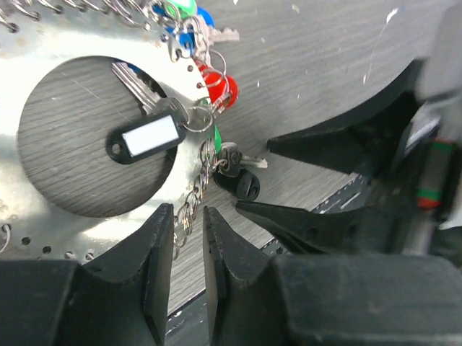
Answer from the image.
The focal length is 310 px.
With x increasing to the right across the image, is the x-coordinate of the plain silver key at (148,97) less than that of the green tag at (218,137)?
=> yes
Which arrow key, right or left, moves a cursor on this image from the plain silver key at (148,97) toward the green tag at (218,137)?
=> right
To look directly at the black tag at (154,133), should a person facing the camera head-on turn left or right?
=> right
